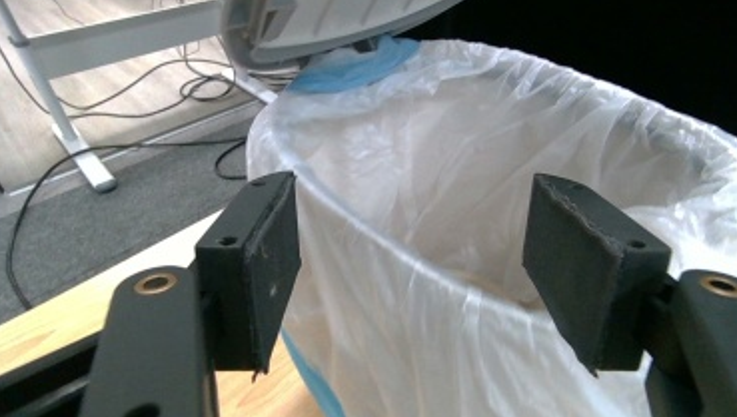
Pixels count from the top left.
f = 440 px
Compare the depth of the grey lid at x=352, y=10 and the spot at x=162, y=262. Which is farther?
Checking the grey lid at x=352, y=10 against the spot at x=162, y=262, the farther from the camera turns out to be the spot at x=162, y=262.
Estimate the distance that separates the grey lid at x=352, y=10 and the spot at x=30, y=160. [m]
The grey lid at x=352, y=10 and the spot at x=30, y=160 sit about 1.850 metres from each other.
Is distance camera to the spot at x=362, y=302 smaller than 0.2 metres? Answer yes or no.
Yes.
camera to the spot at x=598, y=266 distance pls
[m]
The spot at x=598, y=266 appears at a camera distance of 0.079 metres.
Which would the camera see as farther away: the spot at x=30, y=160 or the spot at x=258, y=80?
Of the pair the spot at x=30, y=160 and the spot at x=258, y=80, the one farther out is the spot at x=258, y=80.
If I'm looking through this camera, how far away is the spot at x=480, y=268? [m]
The distance from the camera to the spot at x=480, y=268 is 0.359 metres.
